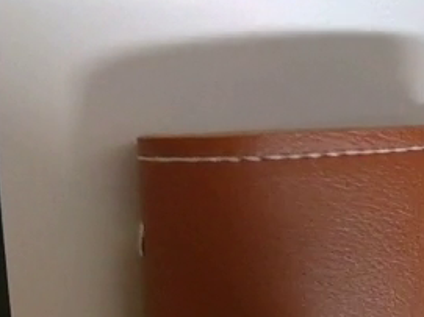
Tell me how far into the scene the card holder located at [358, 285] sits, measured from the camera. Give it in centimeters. 9.1 cm
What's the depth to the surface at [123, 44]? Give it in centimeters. 9.5 cm
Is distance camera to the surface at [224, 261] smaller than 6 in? yes
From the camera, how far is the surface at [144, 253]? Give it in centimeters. 8.8 cm
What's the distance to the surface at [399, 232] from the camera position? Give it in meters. 0.094 m
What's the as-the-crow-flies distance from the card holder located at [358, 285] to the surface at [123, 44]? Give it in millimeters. 51 mm
